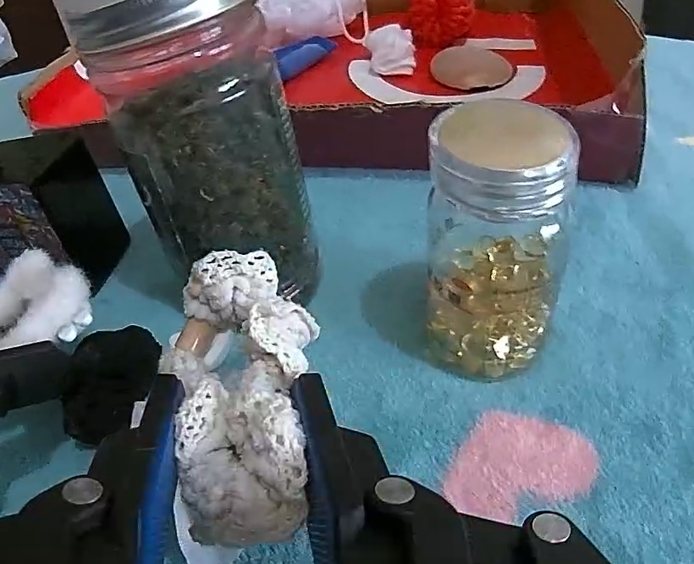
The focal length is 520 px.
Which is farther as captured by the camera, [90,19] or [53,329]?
[53,329]

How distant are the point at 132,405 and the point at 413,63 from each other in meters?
0.273

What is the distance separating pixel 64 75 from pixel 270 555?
333 mm

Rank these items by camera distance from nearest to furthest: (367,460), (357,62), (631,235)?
1. (367,460)
2. (631,235)
3. (357,62)

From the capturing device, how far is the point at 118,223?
0.758ft

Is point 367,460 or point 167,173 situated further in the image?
point 167,173

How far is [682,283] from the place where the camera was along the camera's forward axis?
180 millimetres

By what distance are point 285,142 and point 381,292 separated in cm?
7.0

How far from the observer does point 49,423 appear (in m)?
0.169

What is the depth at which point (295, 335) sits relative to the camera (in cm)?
12.7

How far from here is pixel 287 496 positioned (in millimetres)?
93

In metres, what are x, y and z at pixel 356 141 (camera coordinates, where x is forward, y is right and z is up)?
(0.242, 0.006, 0.066)

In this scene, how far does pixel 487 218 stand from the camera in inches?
4.96

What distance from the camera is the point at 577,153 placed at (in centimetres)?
12.3

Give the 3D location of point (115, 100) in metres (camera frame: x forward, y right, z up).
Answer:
(0.131, -0.064, 0.052)

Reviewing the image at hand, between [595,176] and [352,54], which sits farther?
[352,54]

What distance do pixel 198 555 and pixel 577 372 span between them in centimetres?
12.8

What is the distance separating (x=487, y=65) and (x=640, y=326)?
20.8 centimetres

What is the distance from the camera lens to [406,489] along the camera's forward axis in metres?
0.083

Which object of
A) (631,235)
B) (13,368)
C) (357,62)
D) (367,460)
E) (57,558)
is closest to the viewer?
(57,558)

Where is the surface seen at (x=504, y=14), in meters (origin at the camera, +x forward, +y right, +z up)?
(0.400, 0.148, 0.226)

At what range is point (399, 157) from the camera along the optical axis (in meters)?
0.248

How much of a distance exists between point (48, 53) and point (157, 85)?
1770 millimetres
